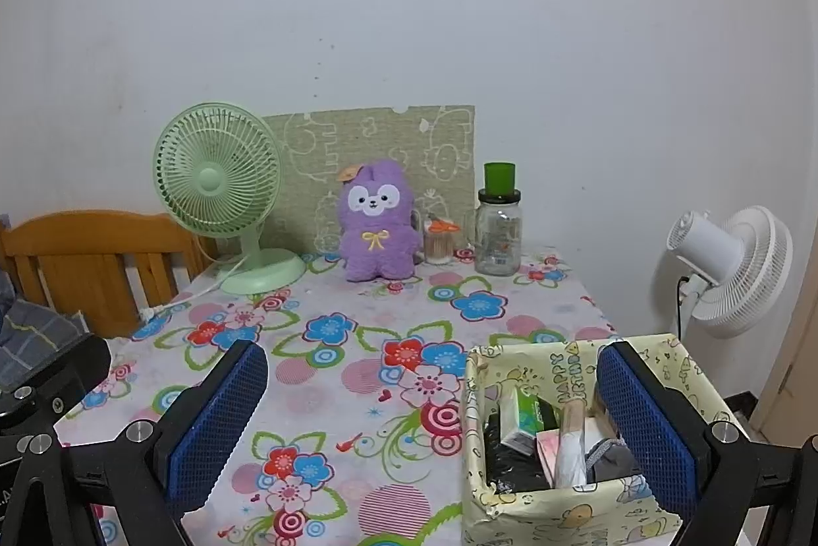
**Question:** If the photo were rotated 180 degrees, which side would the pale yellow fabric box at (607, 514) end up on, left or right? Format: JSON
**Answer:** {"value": "left"}

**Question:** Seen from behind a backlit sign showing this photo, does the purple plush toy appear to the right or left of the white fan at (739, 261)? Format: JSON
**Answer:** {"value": "right"}

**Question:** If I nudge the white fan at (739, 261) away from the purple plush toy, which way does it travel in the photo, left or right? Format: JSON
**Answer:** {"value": "right"}

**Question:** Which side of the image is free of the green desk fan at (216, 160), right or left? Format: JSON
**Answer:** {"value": "right"}

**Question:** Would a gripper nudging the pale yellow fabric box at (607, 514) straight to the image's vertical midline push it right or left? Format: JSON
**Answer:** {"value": "left"}

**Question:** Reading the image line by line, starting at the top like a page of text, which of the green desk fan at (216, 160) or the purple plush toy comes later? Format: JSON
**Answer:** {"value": "the purple plush toy"}

